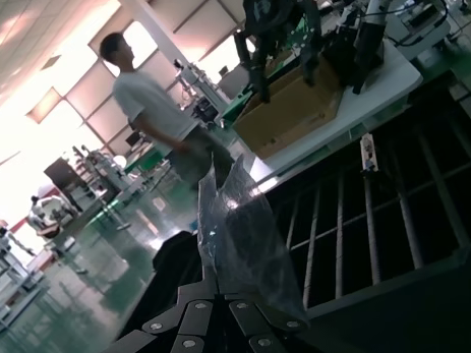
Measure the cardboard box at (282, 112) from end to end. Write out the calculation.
True span ≈ 37.6 cm
Endpoints: (241, 137), (338, 79)
Span in the image = √((338 − 241)² + (137 − 79)²) = 113 px
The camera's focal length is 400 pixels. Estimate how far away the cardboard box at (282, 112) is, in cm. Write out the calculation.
Distance from the camera = focal length × true span ÷ span in the image = 400 × 37.6 ÷ 113 = 133.1 cm
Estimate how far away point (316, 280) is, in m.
0.427
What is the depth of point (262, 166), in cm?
131.0
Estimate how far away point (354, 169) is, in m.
0.563
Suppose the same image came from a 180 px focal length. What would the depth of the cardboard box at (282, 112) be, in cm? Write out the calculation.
Distance from the camera = focal length × true span ÷ span in the image = 180 × 37.6 ÷ 113 = 59.9 cm
